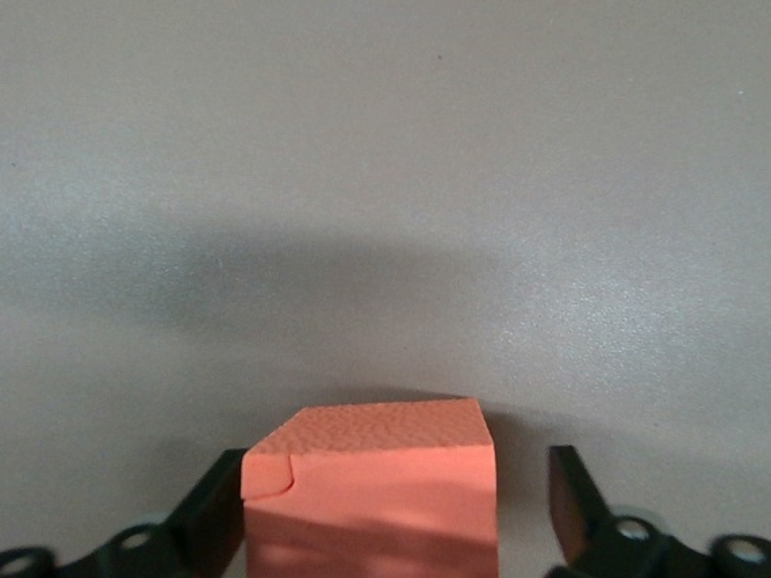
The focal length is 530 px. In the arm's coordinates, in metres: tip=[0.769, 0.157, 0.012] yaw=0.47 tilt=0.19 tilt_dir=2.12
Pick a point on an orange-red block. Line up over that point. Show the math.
Orange-red block: at (368, 496)
Where the gripper would land: (401, 455)
Error right in the image ~ -0.004 m
Error up in the image ~ 0.003 m
Image right, in the arm's axes = (cos(yaw), sin(yaw)) = (cos(0.47), sin(0.47)) = (0.892, 0.453)
Image up, in the arm's axes = (-sin(yaw), cos(yaw)) = (-0.453, 0.892)
Move = error right * image right + error up * image up = -0.004 * (0.892, 0.453) + 0.003 * (-0.453, 0.892) = (-0.005, 0.001) m
New position = tip + move = (0.769, 0.157) + (-0.005, 0.001) = (0.764, 0.158) m
Distance to move = sqrt((-0.005)**2 + 0.001**2) = 0.005 m
Lined up already (within 0.02 m)? 0.005 < 0.02, so yes
